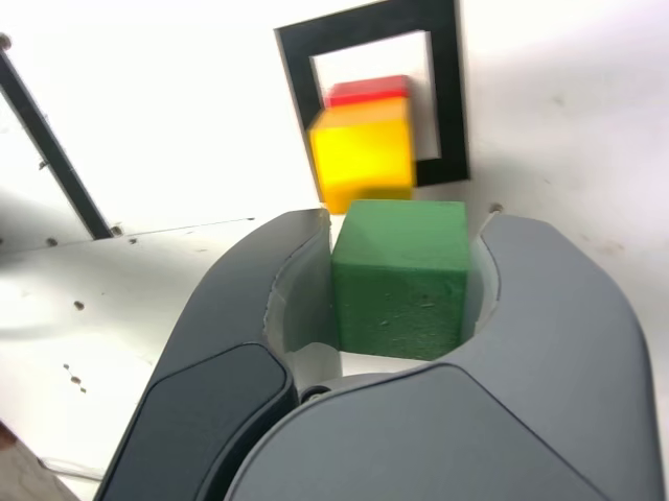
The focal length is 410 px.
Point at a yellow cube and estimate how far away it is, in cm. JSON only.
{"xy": [362, 162], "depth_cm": 17.0}
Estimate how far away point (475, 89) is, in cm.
22.4
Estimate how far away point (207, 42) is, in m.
0.231
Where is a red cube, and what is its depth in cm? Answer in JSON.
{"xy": [368, 91], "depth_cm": 20.0}
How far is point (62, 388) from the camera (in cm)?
44.4
